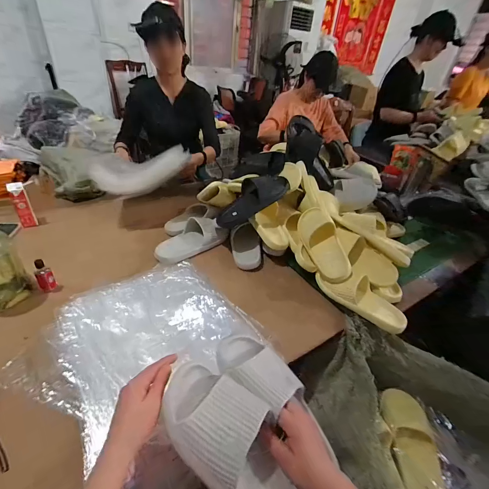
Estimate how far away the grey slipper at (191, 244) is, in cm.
89.1
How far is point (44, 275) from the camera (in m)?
0.652
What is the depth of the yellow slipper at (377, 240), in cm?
81.0
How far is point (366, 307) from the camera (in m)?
0.704
